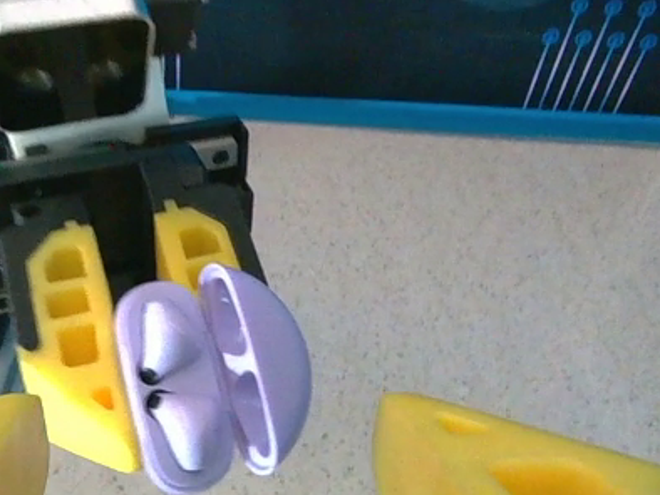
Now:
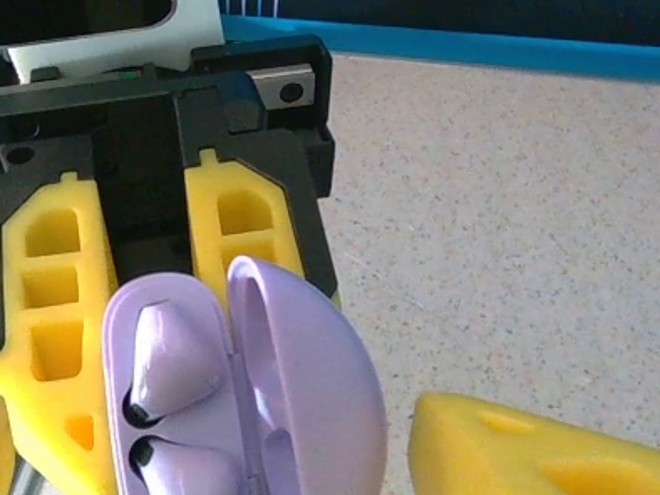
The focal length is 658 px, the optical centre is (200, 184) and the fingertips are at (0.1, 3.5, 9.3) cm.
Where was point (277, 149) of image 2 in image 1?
[218, 197]
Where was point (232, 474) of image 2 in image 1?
[214, 409]
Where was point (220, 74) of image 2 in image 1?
[171, 145]
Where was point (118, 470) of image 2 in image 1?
[136, 417]
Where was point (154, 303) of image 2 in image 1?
[154, 300]
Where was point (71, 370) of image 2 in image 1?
[90, 358]
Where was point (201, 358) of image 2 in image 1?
[188, 335]
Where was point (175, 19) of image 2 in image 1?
[140, 108]
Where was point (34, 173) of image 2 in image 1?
[43, 222]
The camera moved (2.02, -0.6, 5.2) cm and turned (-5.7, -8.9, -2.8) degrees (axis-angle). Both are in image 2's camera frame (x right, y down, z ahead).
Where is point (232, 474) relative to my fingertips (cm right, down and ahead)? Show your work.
Match in image 1: (214, 409)
Lens distortion: small
With the camera's turn undone = (214, 409) rotated by (5.7, 8.9, 2.8) degrees = (306, 343)
Disparity in y = 343 - 474 = -131 px
Pixels from centre = 343 - 184 = 159 px
Depth = (focal length * move down - pixels from centre * move ahead) / disparity = (658 * (-0.6) - 159 * 5.2) / (-131) = (-394.8 - 826.8) / (-131) = -1221.6 / (-131) = 9.3 cm
Right of the camera = (x - centre x) * depth / focal length = (232 - 200) * 9.3 / 658 = 0.5 cm
Down from the camera = (y - centre y) * depth / focal length = (474 - 184) * 9.3 / 658 = 4.1 cm
From the fingertips = (right, down, depth) - fingertips = (0.5, 4.1, 9.3) - (0.1, 3.5, 9.3) = (0.4, 0.6, 0.0) cm
Between the fingers? yes
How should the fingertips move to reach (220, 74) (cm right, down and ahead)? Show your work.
Match in image 1: (171, 145)
Lens distortion: small
With the camera's turn undone = (171, 145) rotated by (5.7, 8.9, 2.8) degrees = (277, 79)
Disparity in x = 277 - 220 = 57 px
Pixels from centre = 277 - 200 = 77 px
Depth = (focal length * move right - pixels from centre * move ahead) / disparity = (658 * 2.02 - 77 * 5.2) / 57 = (1329.16 - 400.4) / 57 = 928.76 / 57 = 16.3 cm
Right of the camera = (x - centre x) * depth / focal length = (220 - 200) * 16.3 / 658 = 0.5 cm
Down from the camera = (y - centre y) * depth / focal length = (74 - 184) * 16.3 / 658 = -2.7 cm
From the fingertips = (right, down, depth) - fingertips = (0.5, -2.7, 16.3) - (0.1, 3.5, 9.3) = (0.4, -6.2, 7.0) cm
Between the fingers? no
